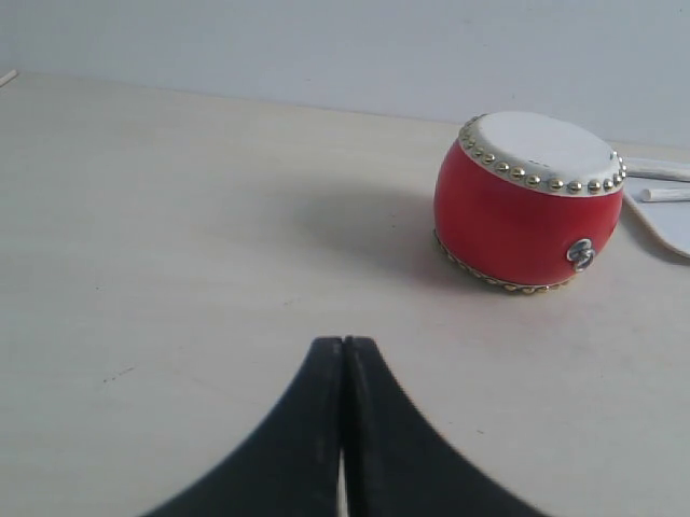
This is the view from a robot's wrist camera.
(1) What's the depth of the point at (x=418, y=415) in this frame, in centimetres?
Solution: 8.3 cm
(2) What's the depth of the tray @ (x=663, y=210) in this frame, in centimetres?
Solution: 53.0 cm
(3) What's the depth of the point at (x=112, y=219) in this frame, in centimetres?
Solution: 43.2 cm
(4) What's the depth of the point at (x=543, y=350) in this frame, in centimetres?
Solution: 36.6 cm
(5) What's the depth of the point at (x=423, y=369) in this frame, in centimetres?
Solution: 34.0 cm
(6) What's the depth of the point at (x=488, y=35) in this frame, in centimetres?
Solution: 58.8 cm
